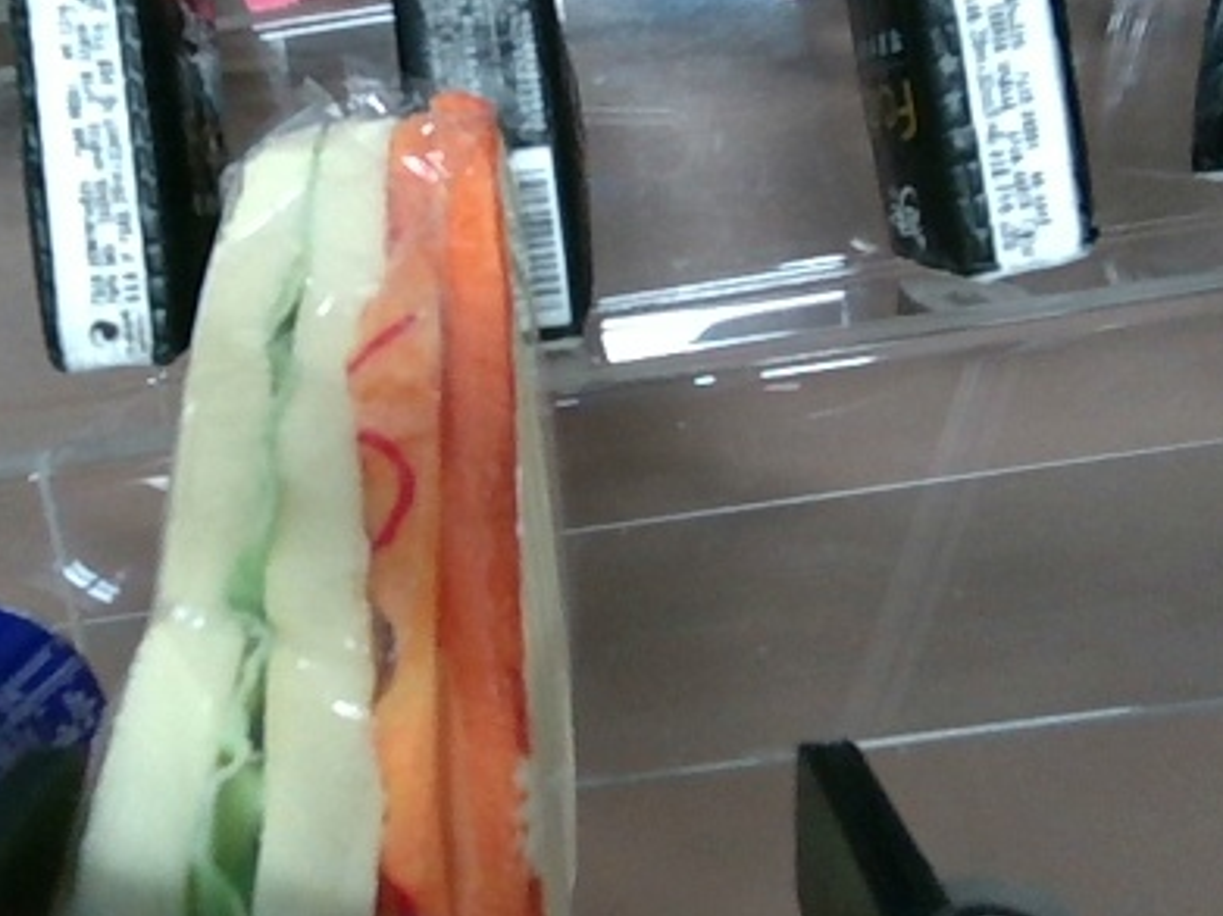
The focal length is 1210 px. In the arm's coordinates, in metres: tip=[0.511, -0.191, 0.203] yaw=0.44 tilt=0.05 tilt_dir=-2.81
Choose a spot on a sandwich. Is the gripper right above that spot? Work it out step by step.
Sandwich: pixel (348, 654)
Going straight down, the gripper lands at: (454, 756)
Gap right in the image ≈ -0.011 m
Gap up in the image ≈ 0.017 m
Image right, in the arm's axes = (cos(yaw), sin(yaw)) = (cos(0.44), sin(0.44)) = (0.905, 0.426)
Image up, in the arm's axes = (-sin(yaw), cos(yaw)) = (-0.426, 0.905)
Move = gap right * image right + gap up * image up = -0.011 * (0.905, 0.426) + 0.017 * (-0.426, 0.905) = (-0.017, 0.011) m
Target = tip + move = (0.511, -0.191) + (-0.017, 0.011) = (0.494, -0.180) m
Length of the move = sqrt((-0.017)^2 + 0.011^2) = 0.02025 m
Lined up (within 0.02 m)? 0.02025 >= 0.02, so no
